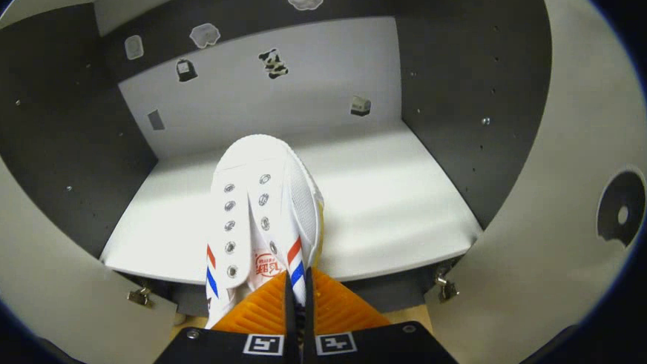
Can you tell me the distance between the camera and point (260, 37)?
0.29 metres

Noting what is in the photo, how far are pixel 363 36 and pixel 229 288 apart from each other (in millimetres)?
412

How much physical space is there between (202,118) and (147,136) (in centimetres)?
14.3

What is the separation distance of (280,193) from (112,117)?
14.66 inches

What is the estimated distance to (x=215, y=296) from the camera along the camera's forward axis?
0.13 meters

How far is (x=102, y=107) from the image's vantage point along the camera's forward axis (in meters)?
0.24

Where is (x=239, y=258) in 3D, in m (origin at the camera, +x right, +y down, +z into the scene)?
(-0.052, 0.057, 0.138)

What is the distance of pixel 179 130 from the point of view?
39.0 cm

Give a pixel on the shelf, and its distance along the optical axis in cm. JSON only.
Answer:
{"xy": [404, 208], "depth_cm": 26.3}

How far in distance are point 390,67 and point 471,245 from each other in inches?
13.44

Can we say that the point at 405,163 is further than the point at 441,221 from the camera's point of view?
Yes

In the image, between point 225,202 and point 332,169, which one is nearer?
point 225,202

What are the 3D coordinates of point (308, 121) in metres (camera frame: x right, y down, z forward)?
(-0.027, -0.127, 0.421)

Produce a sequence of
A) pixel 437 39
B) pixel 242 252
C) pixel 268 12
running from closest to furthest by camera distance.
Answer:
pixel 242 252 → pixel 437 39 → pixel 268 12

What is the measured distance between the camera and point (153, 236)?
25.6cm

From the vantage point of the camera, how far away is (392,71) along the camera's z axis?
1.205 feet

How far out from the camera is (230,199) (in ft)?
0.52

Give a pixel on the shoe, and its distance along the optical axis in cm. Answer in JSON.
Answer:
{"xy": [265, 200], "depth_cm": 15.2}

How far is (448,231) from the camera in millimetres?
229
